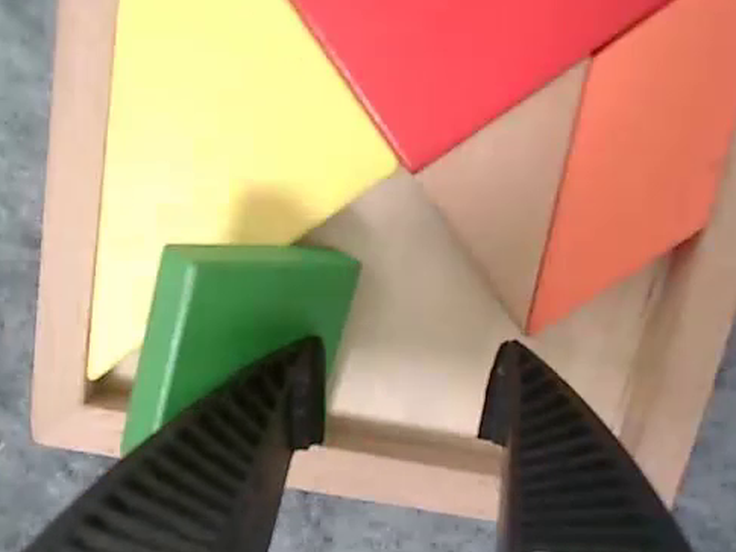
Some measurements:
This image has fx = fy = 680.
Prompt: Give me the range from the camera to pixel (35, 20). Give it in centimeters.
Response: ~12.0 cm.

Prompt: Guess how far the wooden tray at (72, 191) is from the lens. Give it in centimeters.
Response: ~11.9 cm.

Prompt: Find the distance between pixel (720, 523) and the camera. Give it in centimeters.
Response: ~13.9 cm.

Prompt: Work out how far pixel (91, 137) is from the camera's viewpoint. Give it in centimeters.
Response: ~11.7 cm.

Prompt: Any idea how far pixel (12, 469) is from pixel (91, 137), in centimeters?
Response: ~7.2 cm.

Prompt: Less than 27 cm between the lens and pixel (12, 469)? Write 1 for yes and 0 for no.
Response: 1

